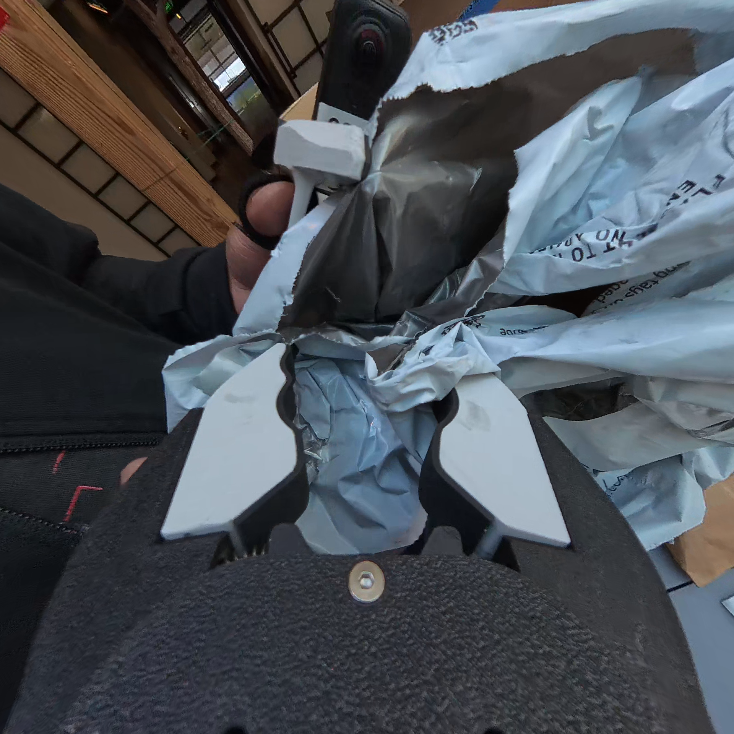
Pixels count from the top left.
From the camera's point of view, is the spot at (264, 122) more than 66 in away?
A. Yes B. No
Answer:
A
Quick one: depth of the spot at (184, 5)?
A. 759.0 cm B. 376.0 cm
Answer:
B
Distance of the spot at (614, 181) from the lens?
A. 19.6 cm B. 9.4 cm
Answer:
B
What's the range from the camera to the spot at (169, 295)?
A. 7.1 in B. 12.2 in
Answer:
B
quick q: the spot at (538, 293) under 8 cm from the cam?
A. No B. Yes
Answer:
A
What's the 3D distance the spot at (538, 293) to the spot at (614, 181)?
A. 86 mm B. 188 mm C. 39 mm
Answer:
C
